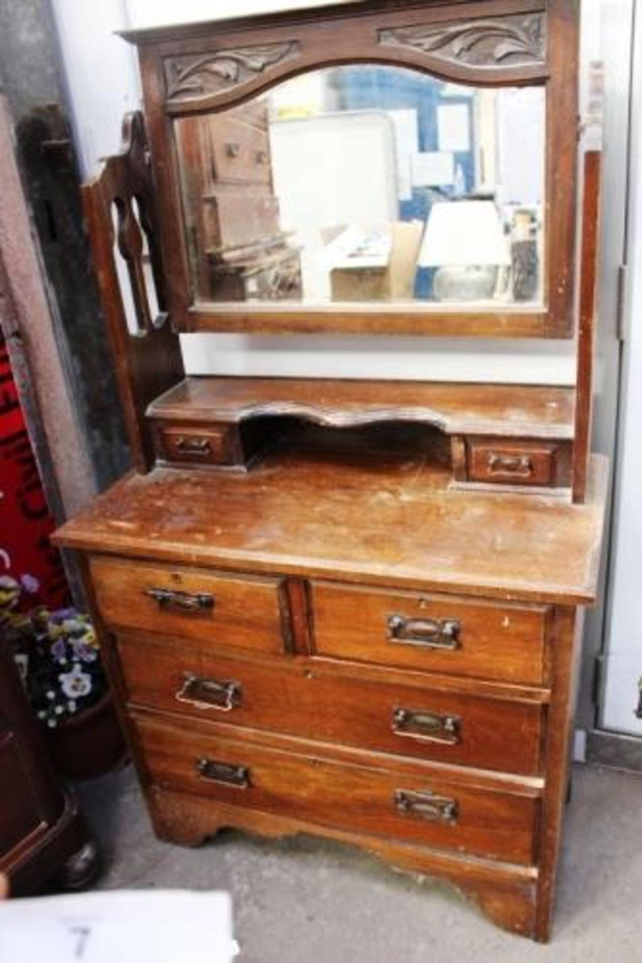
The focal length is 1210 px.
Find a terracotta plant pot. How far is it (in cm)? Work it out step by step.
Position in the image: (87, 742)
Endpoints: (57, 770), (116, 715)
Apparent size = sqrt((116 - 57)**2 + (770 - 715)**2) = 81 px
True size ~ 19.1 cm
Distance = focal length * true size / apparent size = 1210 * 19.1 / 81 = 285.3 cm
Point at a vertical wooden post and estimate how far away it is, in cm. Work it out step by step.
Position in the image: (587, 321)
Endpoints: (579, 500), (593, 150)
Apparent size = sqrt((593 - 579)**2 + (500 - 150)**2) = 350 px
True size ~ 59.0 cm
Distance = focal length * true size / apparent size = 1210 * 59.0 / 350 = 204.0 cm
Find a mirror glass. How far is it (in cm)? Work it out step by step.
Position in the image: (368, 192)
Endpoints: (183, 194), (542, 189)
Apparent size = sqrt((542 - 183)**2 + (194 - 189)**2) = 359 px
True size ~ 67.3 cm
Distance = focal length * true size / apparent size = 1210 * 67.3 / 359 = 226.8 cm
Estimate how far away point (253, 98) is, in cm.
225.8
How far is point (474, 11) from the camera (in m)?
2.069
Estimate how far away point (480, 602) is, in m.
2.049
